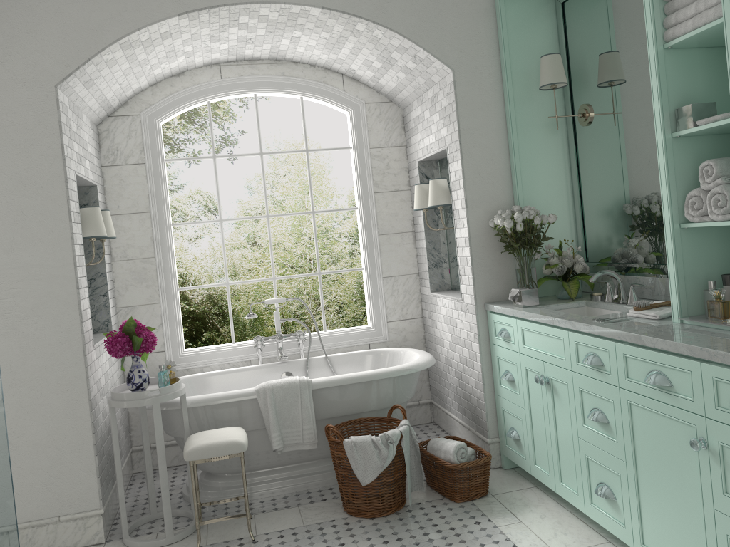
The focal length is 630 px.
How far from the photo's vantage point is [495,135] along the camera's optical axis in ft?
14.3

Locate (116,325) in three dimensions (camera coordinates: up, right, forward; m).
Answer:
(-0.60, -1.92, 4.88)

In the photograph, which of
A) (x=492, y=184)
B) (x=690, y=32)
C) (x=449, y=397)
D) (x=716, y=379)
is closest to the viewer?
(x=716, y=379)

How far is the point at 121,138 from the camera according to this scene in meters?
4.96

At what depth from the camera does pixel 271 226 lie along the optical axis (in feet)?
33.7

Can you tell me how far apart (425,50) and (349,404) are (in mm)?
2454

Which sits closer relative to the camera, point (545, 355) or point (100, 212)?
point (545, 355)

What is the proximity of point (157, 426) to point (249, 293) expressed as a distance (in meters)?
6.56

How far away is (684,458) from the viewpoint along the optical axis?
254 centimetres

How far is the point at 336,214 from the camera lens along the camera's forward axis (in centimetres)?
1051

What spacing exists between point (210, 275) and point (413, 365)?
20.7 feet

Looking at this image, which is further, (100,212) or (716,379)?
(100,212)

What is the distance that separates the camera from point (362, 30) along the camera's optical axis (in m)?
4.35

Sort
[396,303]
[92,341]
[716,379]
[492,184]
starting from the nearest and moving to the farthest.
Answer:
[716,379]
[92,341]
[492,184]
[396,303]

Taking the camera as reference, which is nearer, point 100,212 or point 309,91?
point 100,212

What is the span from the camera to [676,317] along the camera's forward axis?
114 inches

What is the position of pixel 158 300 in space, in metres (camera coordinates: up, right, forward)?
(-0.42, -1.64, 5.02)

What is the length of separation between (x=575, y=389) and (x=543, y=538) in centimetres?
81

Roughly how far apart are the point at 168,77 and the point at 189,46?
61cm

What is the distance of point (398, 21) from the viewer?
166 inches

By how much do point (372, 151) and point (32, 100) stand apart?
104 inches

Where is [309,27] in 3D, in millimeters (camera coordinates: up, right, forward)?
(1548, -394, 4449)

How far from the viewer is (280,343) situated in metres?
5.06
